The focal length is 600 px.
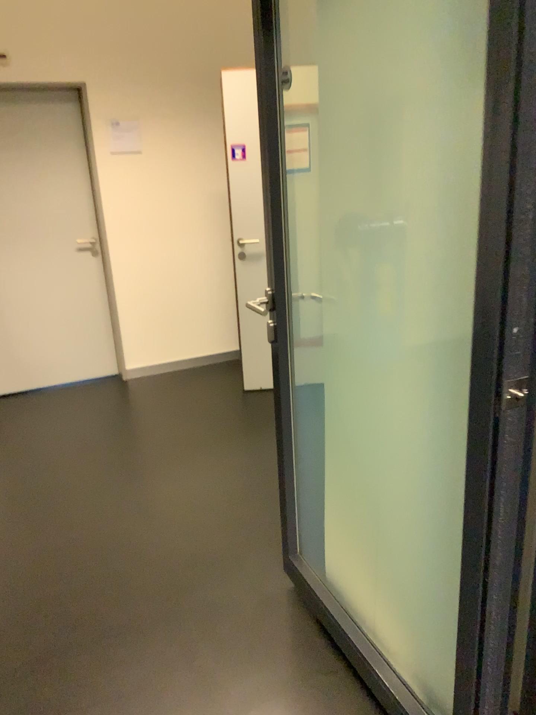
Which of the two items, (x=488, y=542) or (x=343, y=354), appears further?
(x=343, y=354)

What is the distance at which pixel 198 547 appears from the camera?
238cm

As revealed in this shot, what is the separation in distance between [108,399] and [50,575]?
1866mm

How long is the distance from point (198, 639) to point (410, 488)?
913 millimetres

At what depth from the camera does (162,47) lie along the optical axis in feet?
13.0

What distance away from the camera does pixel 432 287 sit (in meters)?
1.27

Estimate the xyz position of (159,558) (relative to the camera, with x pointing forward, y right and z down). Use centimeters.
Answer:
(232, -42, 81)

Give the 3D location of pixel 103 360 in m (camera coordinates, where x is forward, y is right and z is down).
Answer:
(4.48, -1.22, 0.08)

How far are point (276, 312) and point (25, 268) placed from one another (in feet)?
9.41

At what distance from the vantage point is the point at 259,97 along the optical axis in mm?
1699

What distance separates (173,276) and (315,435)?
2.85 metres

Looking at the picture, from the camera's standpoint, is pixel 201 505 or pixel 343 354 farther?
pixel 201 505

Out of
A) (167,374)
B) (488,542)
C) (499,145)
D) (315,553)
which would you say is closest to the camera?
(499,145)

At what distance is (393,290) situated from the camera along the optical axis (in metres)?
1.41

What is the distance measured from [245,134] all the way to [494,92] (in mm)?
2814

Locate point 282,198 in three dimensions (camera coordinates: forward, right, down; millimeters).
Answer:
(1680, 43, -425)

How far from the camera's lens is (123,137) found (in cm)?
400

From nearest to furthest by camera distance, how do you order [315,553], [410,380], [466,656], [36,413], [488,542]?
1. [488,542]
2. [466,656]
3. [410,380]
4. [315,553]
5. [36,413]

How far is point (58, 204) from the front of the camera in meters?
4.06

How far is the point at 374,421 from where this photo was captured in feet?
5.21

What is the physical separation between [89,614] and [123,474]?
100 centimetres

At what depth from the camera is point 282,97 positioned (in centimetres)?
162
